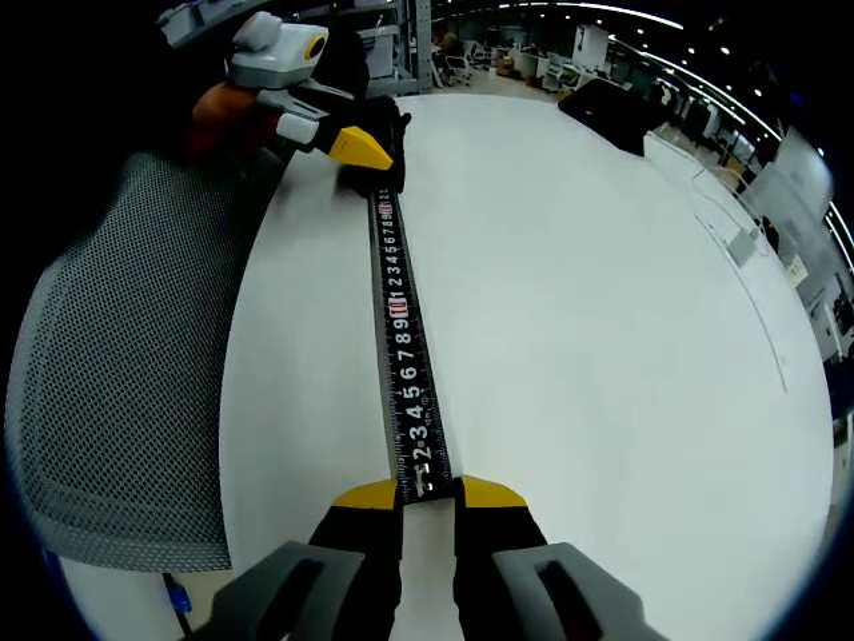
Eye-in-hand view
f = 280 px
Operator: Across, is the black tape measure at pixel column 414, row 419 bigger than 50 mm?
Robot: nope
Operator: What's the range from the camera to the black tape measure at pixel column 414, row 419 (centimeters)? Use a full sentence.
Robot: In camera coordinates, the black tape measure at pixel column 414, row 419 has a depth of 12.3 cm.
